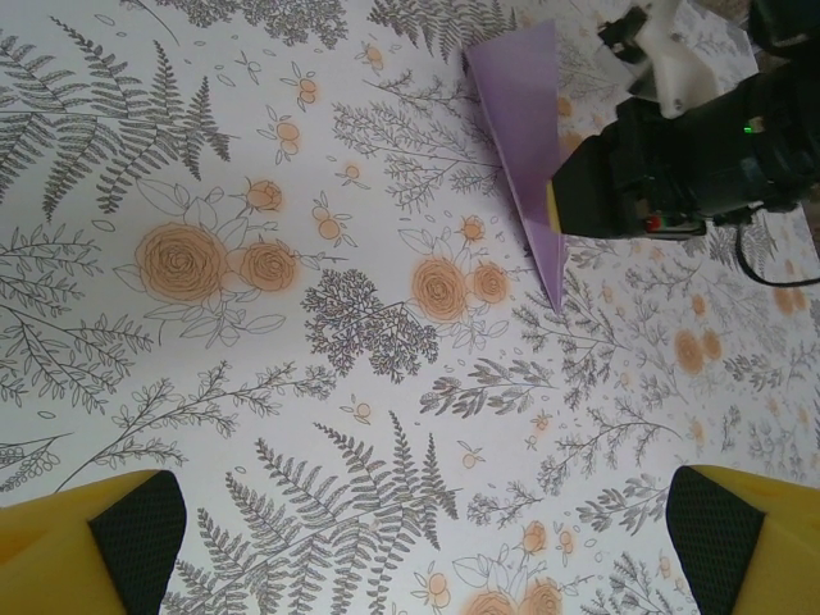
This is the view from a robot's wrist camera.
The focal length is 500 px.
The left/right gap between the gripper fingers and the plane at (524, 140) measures 8 centimeters to the right.
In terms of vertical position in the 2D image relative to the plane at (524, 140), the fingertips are further down.
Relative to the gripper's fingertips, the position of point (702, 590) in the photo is lower.
